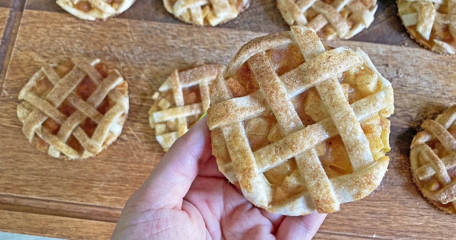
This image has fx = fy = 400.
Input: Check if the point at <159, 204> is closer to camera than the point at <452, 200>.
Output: yes
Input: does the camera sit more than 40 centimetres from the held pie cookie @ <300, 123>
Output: no
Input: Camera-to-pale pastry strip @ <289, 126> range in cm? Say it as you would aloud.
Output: eighteen centimetres
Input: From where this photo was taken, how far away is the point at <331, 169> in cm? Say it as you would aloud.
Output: eighteen centimetres
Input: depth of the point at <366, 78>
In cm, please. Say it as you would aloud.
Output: eighteen centimetres
